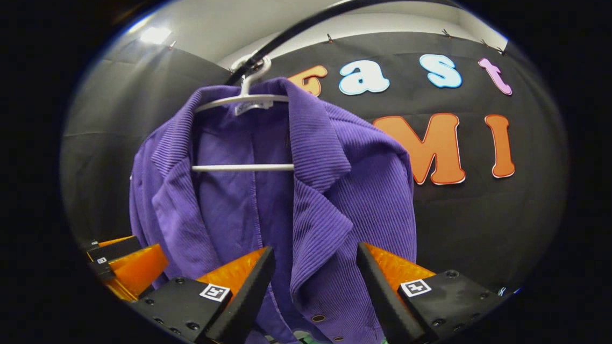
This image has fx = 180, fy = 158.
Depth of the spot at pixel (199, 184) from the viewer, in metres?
0.212 metres
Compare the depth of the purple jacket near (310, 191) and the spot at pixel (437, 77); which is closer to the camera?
the purple jacket near (310, 191)
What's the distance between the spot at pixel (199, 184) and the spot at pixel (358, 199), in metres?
0.214 metres
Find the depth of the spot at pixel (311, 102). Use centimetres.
18.0 centimetres
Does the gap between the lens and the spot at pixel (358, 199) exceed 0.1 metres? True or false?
true
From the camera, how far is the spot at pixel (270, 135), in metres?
0.224 metres
